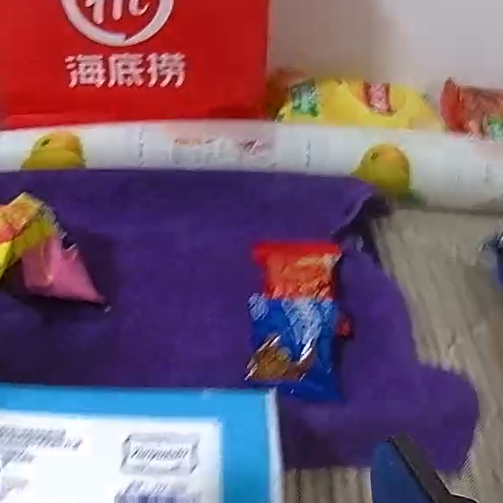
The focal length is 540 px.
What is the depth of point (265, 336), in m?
0.294
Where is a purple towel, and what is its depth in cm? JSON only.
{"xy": [176, 304], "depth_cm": 33.4}
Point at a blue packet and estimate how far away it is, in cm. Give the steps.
Pixel: (292, 341)
Endpoints: (252, 346), (333, 348)
Size in the image = sqrt((333 - 252)**2 + (348 - 346)**2) = 81 px
Real size ~ 4.4 cm
Distance = focal length * real size / size in the image = 540 * 4.4 / 81 = 29.3 cm
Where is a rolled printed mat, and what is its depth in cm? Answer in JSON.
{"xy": [201, 153], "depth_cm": 38.4}
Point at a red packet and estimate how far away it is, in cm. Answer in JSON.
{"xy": [299, 269], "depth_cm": 32.4}
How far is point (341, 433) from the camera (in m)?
0.240
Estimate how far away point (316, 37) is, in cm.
47.5
